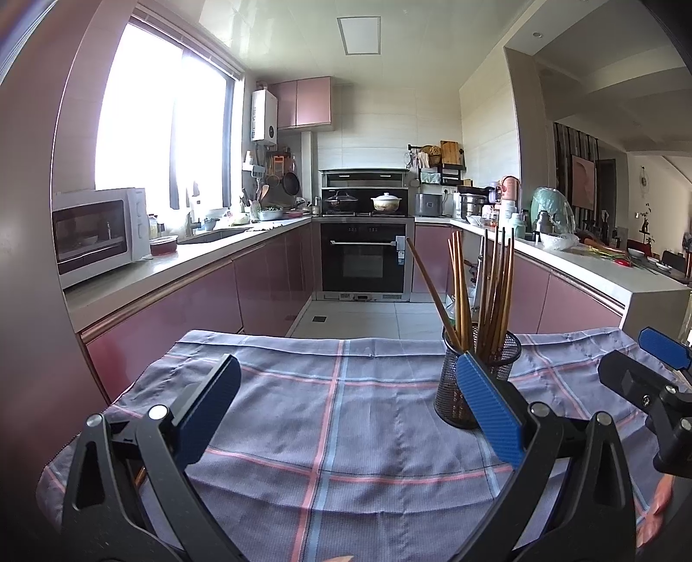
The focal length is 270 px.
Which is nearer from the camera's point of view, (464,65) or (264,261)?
(264,261)

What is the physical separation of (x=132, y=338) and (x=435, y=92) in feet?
10.889

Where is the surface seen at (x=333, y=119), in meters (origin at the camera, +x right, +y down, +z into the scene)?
(-0.155, -1.665, 2.410)

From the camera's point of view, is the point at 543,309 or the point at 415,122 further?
the point at 415,122

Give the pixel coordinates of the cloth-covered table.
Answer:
(337, 432)

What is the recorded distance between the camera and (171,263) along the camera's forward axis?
67.3cm

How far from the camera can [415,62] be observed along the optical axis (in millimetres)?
1843

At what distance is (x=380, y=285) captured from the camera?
2.514 meters

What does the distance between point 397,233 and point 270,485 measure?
229.0 centimetres

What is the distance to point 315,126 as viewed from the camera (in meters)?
2.482

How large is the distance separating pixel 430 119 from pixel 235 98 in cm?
206.9

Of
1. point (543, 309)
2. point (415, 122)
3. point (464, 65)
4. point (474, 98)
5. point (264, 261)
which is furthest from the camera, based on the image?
point (415, 122)

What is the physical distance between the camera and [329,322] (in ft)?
7.074

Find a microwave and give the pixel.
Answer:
(95,229)

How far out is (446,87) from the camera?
2.288 meters

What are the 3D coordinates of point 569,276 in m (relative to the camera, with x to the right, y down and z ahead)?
(0.761, -0.007, 0.680)

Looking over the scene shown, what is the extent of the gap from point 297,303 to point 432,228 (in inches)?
52.55

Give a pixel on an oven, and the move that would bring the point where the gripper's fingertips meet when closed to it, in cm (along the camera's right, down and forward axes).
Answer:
(363, 260), offset (14.2, -21.1, 232.7)

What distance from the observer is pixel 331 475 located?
0.658ft

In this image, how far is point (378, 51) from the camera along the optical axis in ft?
5.530
